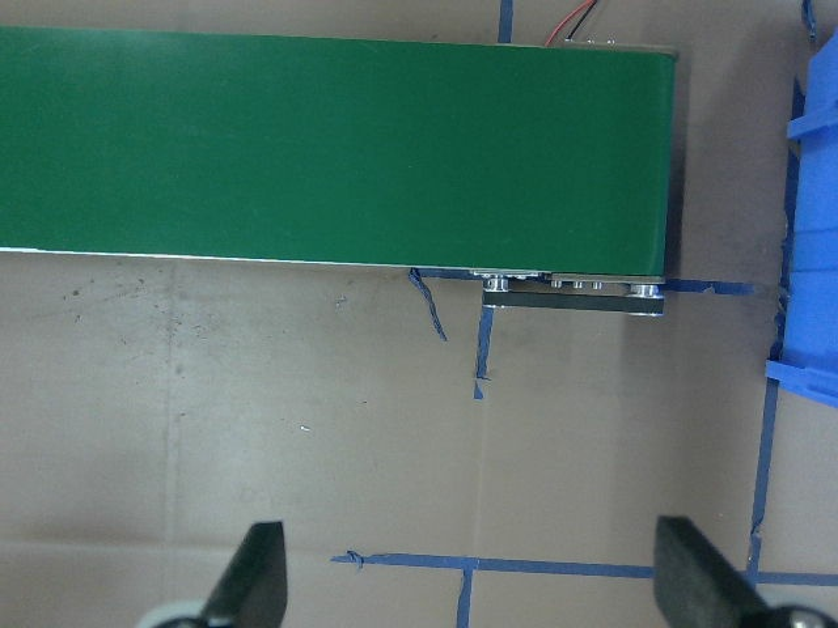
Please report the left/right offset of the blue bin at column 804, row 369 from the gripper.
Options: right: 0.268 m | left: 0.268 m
right: 0.268 m
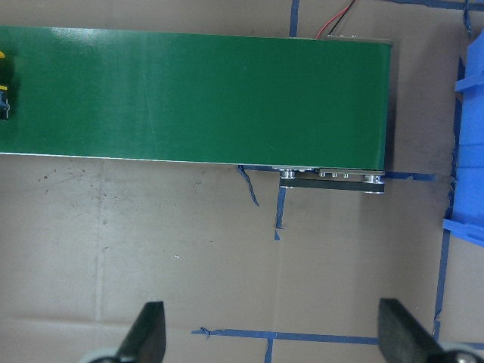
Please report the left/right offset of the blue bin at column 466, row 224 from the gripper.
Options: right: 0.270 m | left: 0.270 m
right: 0.270 m
